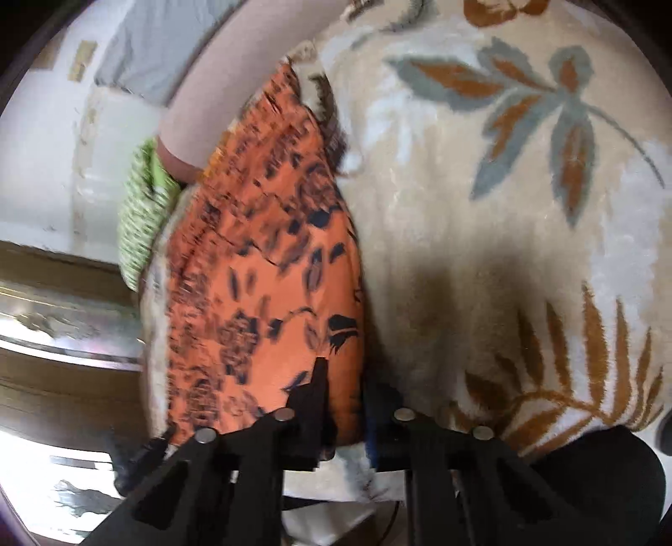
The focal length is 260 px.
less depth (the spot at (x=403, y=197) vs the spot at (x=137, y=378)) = spot at (x=403, y=197)
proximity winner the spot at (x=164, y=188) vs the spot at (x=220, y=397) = spot at (x=220, y=397)
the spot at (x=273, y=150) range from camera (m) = 0.26
